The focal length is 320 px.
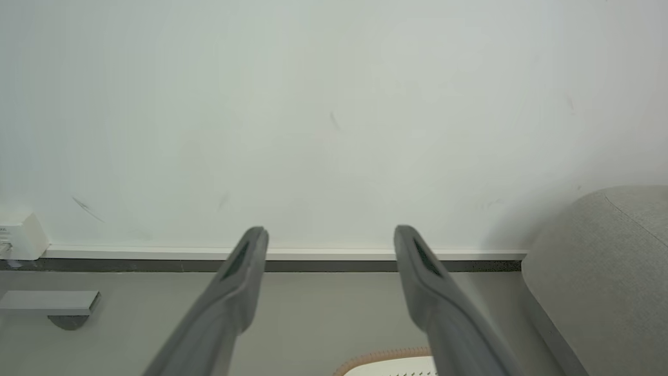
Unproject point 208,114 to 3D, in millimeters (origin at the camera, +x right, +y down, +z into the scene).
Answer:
(-211, -124, 534)

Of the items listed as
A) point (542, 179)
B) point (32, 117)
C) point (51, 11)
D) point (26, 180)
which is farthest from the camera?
point (542, 179)

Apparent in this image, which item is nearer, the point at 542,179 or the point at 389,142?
the point at 389,142

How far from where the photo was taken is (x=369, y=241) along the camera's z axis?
0.73 m

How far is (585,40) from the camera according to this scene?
534 millimetres

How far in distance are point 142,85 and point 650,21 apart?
84.1 cm

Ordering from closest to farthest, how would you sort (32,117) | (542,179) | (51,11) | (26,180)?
(51,11) < (32,117) < (26,180) < (542,179)

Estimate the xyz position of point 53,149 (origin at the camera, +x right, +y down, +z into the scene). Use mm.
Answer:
(-494, -70, 531)

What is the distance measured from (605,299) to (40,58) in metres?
0.94

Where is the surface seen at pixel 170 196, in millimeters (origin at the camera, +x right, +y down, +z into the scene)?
(-320, 16, 607)

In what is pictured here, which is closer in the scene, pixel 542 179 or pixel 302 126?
pixel 302 126

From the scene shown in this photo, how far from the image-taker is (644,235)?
0.46 meters

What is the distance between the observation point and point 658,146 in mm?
664

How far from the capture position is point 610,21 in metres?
0.52

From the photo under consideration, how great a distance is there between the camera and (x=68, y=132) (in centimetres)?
52.0

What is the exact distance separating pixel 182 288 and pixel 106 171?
0.942 ft

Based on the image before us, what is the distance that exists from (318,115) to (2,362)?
0.71 metres

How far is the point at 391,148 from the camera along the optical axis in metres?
0.60

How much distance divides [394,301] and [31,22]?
806mm

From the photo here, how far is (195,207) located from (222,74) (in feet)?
0.89

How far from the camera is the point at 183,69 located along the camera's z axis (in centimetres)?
49.3

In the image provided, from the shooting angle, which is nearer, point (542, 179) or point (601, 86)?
point (601, 86)

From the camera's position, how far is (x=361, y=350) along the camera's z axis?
1.942 ft
